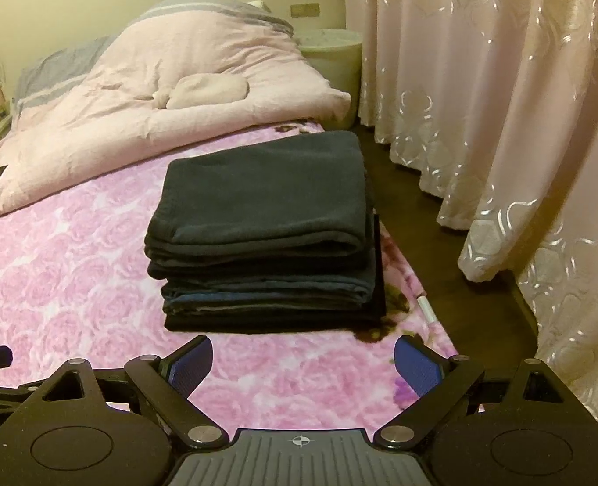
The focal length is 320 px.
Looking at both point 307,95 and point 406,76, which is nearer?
point 307,95

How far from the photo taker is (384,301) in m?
0.451

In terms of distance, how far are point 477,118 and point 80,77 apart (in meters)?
1.685

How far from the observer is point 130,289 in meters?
0.555

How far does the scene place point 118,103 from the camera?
0.910 m

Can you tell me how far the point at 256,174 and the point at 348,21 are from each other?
1.749m

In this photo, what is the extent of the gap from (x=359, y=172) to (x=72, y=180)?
873mm

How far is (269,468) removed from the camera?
1.82 inches

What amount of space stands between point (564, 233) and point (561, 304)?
202 millimetres

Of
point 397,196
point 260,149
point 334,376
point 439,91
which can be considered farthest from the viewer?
point 397,196

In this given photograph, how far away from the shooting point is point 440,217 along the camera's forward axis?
3.943 feet

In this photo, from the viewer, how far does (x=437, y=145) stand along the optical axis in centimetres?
116.8

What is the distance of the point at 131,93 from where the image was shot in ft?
3.058

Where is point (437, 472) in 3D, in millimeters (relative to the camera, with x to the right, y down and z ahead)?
(24, 39, 42)

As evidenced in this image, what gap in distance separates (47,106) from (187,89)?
92.7cm

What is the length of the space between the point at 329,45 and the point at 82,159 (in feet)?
4.062

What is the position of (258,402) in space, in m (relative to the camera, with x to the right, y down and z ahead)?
(-0.054, 0.209, 0.394)

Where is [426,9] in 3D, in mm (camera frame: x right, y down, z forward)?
(459, -855, 902)

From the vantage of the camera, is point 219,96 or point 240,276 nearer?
point 240,276

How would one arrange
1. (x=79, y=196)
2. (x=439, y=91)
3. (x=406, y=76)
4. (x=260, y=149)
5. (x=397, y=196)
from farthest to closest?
(x=397, y=196), (x=406, y=76), (x=439, y=91), (x=79, y=196), (x=260, y=149)

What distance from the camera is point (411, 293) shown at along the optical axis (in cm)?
48.2

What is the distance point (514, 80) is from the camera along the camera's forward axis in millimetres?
677

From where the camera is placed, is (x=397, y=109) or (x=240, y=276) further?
(x=397, y=109)
